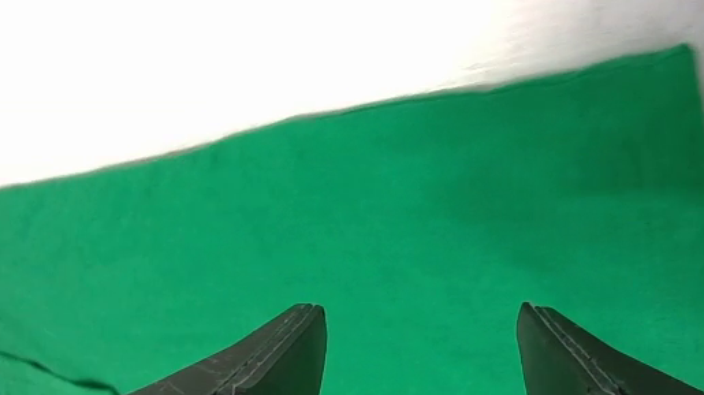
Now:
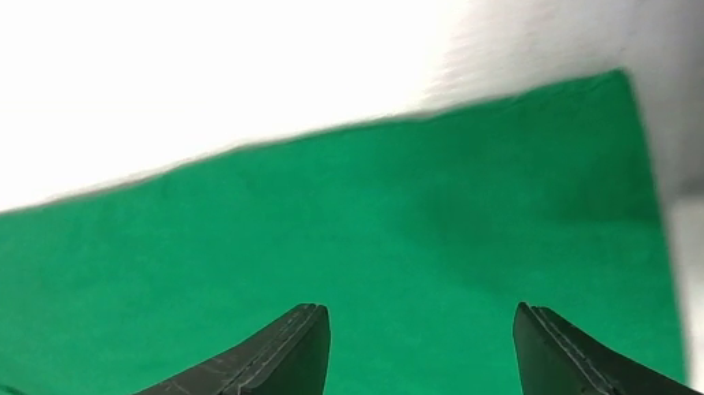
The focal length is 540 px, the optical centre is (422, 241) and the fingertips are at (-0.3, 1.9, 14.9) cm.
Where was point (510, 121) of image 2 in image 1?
[571, 94]
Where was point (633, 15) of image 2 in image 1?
out of view
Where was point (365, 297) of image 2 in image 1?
[403, 272]
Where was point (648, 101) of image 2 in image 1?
out of view
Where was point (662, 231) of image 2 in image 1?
out of view
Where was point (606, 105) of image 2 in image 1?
[668, 81]
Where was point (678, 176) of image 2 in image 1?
out of view
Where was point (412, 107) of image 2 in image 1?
[470, 80]
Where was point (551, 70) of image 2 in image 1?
[616, 45]
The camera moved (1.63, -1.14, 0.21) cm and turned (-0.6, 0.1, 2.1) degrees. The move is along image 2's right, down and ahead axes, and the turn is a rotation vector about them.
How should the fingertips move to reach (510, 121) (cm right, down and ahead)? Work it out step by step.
In image 1: (571, 94)
Lens distortion: small
Corrected for the turn = (571, 94) rotated by (0.6, -0.1, -2.1) degrees = (565, 83)
Disparity in x = 565 - 510 = 55 px
Pixels from centre = 565 - 422 = 143 px
Depth = (focal length * move right - pixels from centre * move ahead) / disparity = (540 * 1.63 - 143 * 0.21) / 55 = (880.2 - 30.03) / 55 = 850.17 / 55 = 15.5 cm
Right of the camera = (x - centre x) * depth / focal length = (510 - 422) * 15.5 / 540 = 2.5 cm
Down from the camera = (y - centre y) * depth / focal length = (121 - 241) * 15.5 / 540 = -3.4 cm
Offset = (right, down, depth) - fingertips = (2.5, -3.4, 15.5) - (-0.3, 1.9, 14.9) = (2.8, -5.3, 0.6) cm
Is that point where the fingertips would close? no
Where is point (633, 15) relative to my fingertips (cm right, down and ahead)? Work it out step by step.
In image 1: out of view, so can't triangulate
Depth ~ 13.0 cm
Right of the camera = (x - centre x) * depth / focal length = (633 - 422) * 13.0 / 540 = 5.1 cm
Down from the camera = (y - centre y) * depth / focal length = (15 - 241) * 13.0 / 540 = -5.4 cm
Offset = (right, down, depth) - fingertips = (5.1, -5.4, 13.0) - (-0.3, 1.9, 14.9) = (5.4, -7.3, -1.9) cm
Is that point where the fingertips would close? no
